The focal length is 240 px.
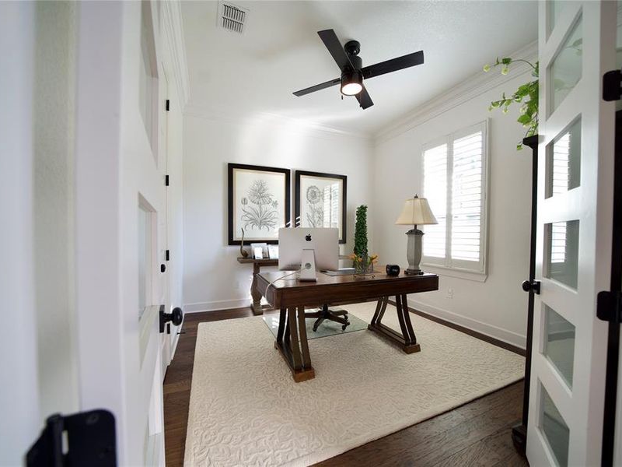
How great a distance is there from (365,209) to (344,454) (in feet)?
11.0

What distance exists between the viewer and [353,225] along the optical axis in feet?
14.3

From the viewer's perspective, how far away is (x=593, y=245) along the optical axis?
77cm

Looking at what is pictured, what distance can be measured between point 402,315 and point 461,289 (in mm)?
1155

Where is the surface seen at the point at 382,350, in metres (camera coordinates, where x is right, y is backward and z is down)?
(0.68, -2.32, 1.11)

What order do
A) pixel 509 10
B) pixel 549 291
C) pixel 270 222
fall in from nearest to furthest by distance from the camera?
pixel 549 291 < pixel 509 10 < pixel 270 222

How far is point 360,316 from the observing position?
3.29 metres

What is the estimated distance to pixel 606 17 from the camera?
754mm

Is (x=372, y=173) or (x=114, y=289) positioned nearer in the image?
(x=114, y=289)

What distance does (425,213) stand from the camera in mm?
2192

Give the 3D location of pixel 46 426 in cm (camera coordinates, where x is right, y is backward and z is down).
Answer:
(-28, -26, 21)

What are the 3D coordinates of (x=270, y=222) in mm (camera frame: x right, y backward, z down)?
(-638, -3718, -174)

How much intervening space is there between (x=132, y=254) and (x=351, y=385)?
6.12 ft

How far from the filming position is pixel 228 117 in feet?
11.4

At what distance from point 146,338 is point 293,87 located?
3.13 metres

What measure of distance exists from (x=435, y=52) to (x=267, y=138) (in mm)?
2343

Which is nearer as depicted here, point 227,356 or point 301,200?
point 227,356

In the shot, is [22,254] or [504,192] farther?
[504,192]

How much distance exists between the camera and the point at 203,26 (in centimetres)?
205

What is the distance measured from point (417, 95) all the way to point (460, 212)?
1612 mm

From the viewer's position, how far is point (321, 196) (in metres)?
4.09

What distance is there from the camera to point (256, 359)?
2.12 metres

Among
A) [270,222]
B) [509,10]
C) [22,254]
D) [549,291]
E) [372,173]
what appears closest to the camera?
[22,254]
